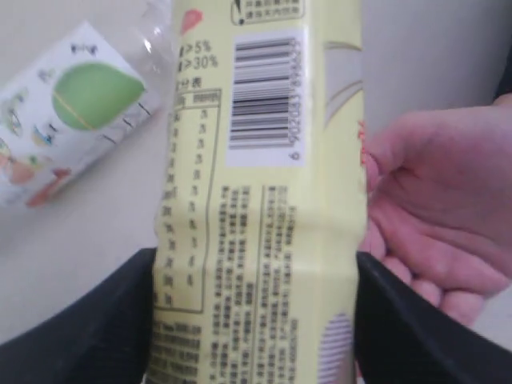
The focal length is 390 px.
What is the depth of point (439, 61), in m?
0.29
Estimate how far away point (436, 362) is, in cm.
6.6
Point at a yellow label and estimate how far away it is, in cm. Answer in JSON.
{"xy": [256, 201], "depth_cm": 8.7}
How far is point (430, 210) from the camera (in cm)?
18.8
